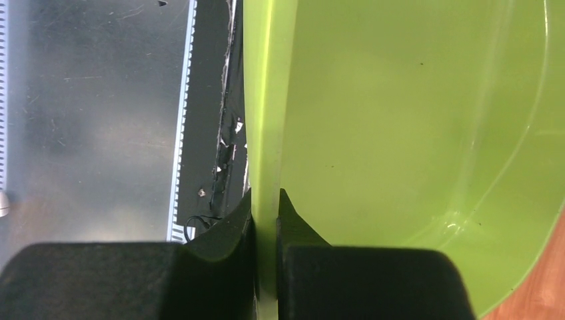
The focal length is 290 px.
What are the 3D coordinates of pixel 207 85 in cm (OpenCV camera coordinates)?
(-9.5, -9.5, 37.5)

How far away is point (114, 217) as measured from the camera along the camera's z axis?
1.440 ft

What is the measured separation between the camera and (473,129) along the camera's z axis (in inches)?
8.31

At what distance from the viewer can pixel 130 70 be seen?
1.331 feet

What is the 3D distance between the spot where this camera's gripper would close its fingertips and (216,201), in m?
0.25

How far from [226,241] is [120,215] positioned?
42.8 centimetres

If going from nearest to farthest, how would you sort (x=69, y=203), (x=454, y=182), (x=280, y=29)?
(x=280, y=29), (x=454, y=182), (x=69, y=203)

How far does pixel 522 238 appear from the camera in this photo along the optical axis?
0.21 m

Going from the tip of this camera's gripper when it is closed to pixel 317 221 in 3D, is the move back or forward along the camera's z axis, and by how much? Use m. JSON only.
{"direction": "forward", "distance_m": 0.030}

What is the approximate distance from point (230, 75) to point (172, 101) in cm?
9.1

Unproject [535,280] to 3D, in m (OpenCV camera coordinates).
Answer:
(0.267, 0.127, 0.297)

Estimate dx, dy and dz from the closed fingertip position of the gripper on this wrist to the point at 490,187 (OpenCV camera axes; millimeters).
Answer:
(164, 3, 65)

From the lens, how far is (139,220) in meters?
0.43

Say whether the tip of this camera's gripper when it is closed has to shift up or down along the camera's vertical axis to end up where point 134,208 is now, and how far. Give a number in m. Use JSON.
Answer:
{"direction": "down", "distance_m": 0.055}

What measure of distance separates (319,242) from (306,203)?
0.09 meters

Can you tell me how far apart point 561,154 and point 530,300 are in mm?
201

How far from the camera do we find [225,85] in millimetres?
369

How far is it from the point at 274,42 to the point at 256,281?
76mm

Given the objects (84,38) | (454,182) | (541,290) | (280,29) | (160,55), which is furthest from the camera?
(84,38)

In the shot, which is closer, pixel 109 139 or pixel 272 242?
pixel 272 242

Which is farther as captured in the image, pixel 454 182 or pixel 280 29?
pixel 454 182

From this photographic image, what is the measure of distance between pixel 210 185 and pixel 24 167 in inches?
14.01

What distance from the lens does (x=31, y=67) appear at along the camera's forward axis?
0.46 meters

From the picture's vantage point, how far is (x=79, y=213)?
458mm

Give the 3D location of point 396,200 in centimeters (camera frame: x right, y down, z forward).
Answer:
(8.1, 2.9, 20.0)

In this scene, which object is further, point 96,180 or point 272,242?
point 96,180

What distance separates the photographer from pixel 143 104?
40.5 centimetres
